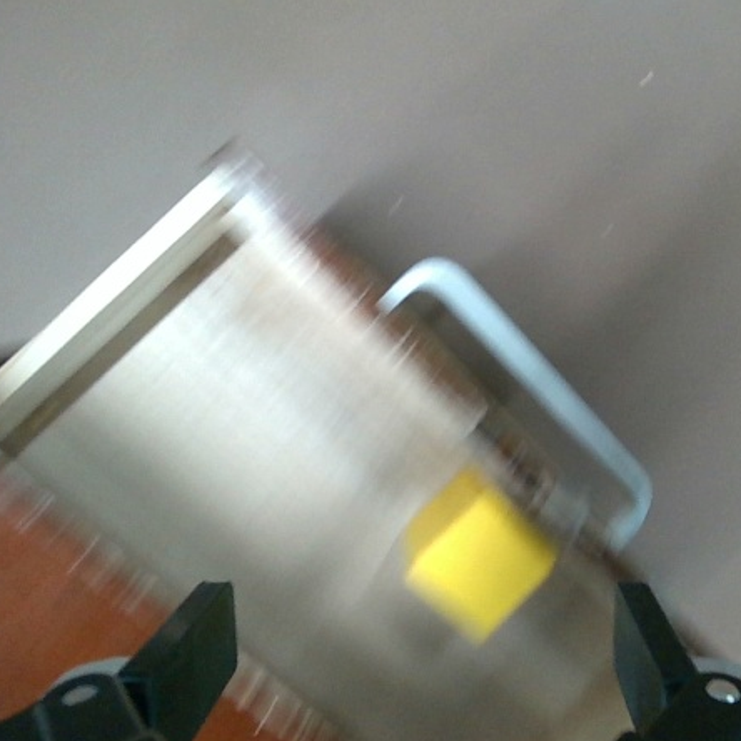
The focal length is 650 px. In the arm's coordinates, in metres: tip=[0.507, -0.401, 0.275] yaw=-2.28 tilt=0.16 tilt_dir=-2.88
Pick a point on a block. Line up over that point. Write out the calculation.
Block: at (478, 556)
Where the gripper would land: (402, 436)
Error right in the picture ≈ 0.030 m
Error up in the picture ≈ -0.046 m
Picture right, in the arm's axes = (cos(yaw), sin(yaw)) = (cos(-2.28), sin(-2.28)) = (-0.651, -0.759)
Picture up, in the arm's axes = (-sin(yaw), cos(yaw)) = (0.759, -0.651)
Move = error right * picture right + error up * picture up = 0.030 * (-0.651, -0.759) + (-0.046) * (0.759, -0.651) = (-0.054, 0.007) m
Goal = tip + move = (0.507, -0.401) + (-0.054, 0.007) = (0.453, -0.394) m
Length of the move = sqrt((-0.054)^2 + 0.007^2) = 0.054 m
Lined up already (within 0.02 m)? 0.054 >= 0.02, so no
